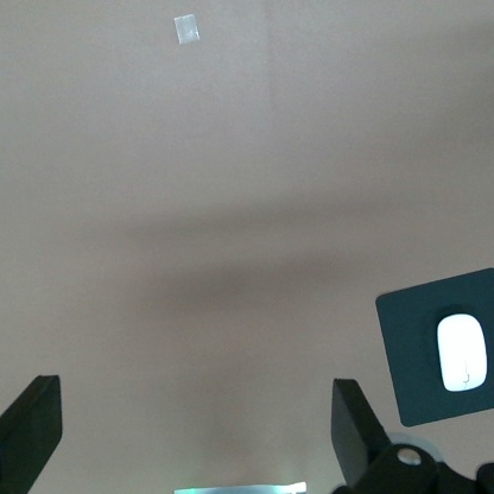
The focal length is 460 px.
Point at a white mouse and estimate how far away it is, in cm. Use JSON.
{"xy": [458, 330], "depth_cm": 59.6}
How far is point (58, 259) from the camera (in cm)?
60.5
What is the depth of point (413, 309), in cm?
60.7
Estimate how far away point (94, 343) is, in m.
0.63
